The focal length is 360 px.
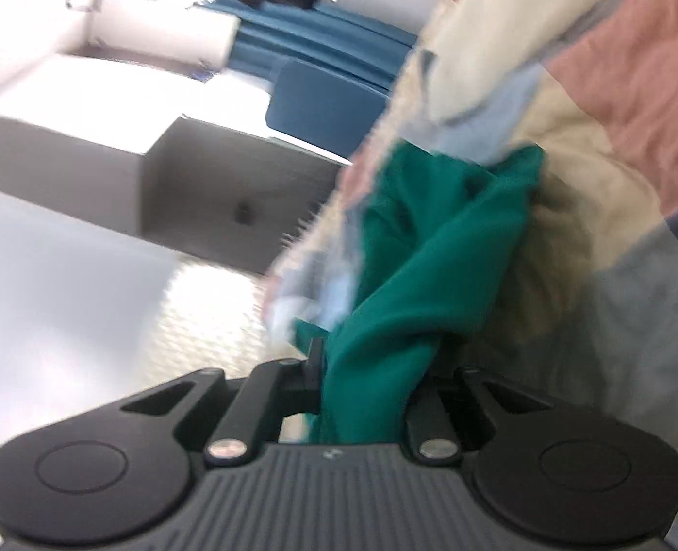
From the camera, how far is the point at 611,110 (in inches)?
8.18

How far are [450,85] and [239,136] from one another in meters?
1.338

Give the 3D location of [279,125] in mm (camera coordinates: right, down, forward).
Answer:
(-277, -698, 1561)

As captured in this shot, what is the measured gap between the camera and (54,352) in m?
1.058

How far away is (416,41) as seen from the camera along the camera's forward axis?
193.8 cm

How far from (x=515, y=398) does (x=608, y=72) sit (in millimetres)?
300

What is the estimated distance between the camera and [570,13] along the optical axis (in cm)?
24.2

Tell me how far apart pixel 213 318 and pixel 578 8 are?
1.467 meters

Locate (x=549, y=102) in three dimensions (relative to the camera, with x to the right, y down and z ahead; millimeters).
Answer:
(209, -169, 284)

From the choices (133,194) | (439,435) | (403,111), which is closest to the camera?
(439,435)

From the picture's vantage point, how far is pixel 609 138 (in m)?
0.215

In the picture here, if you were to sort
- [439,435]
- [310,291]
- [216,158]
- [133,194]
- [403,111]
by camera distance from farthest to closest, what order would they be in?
[216,158]
[133,194]
[310,291]
[403,111]
[439,435]

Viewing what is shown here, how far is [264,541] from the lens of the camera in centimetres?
3.8

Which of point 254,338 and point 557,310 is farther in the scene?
point 254,338

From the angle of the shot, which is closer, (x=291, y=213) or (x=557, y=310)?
(x=557, y=310)

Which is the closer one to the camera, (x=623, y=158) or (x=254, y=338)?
(x=623, y=158)

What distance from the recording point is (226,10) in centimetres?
174.1

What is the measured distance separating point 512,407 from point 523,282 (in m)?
0.237

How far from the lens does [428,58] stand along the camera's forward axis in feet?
1.777

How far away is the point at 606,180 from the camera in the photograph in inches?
8.51

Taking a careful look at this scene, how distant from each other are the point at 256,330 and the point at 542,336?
1298 millimetres

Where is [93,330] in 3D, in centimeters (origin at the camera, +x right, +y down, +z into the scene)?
(-97.9, 22.8, 119.4)

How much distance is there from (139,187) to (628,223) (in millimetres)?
1559
